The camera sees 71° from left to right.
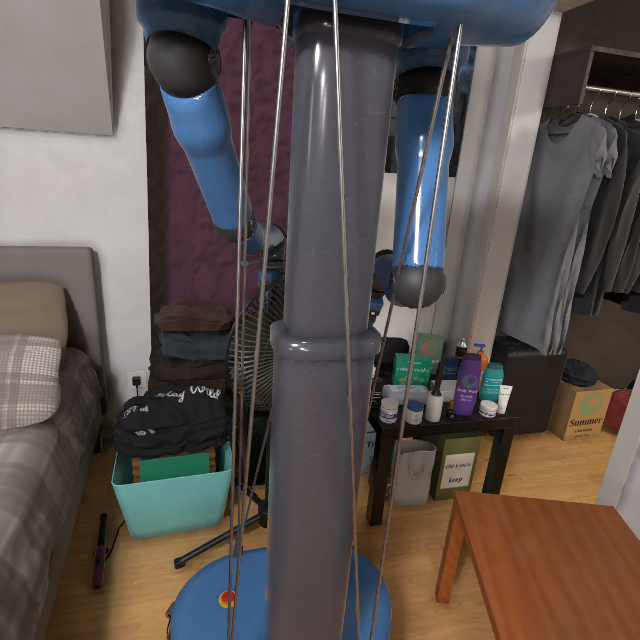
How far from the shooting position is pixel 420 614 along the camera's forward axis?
1444 mm

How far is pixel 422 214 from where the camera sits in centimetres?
78.0

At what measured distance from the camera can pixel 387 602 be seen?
1182mm

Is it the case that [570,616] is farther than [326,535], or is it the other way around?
[570,616]

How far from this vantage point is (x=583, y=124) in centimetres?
176.0

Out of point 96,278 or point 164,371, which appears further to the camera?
point 96,278

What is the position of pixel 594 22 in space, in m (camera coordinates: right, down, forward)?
(1.261, -1.366, 2.073)

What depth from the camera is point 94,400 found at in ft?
5.88

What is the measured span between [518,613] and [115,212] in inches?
74.25

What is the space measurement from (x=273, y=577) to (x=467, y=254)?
1.82m

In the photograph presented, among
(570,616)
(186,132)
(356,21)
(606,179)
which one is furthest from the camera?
(606,179)

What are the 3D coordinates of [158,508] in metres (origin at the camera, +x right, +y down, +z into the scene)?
(-0.573, 0.669, 1.601)

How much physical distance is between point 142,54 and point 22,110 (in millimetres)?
474

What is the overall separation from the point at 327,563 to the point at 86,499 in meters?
1.39

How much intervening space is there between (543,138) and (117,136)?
5.830 ft

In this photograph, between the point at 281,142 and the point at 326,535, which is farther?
the point at 281,142

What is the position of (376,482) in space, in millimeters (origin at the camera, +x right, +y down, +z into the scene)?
(214, 617, 1713)

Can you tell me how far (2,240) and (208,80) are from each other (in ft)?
4.96

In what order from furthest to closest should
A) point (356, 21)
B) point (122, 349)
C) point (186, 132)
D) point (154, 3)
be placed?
1. point (122, 349)
2. point (186, 132)
3. point (154, 3)
4. point (356, 21)

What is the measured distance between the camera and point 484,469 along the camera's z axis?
2176mm

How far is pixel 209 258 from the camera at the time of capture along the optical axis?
1954mm

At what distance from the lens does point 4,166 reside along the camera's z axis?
1.71 m

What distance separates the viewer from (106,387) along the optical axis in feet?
6.67
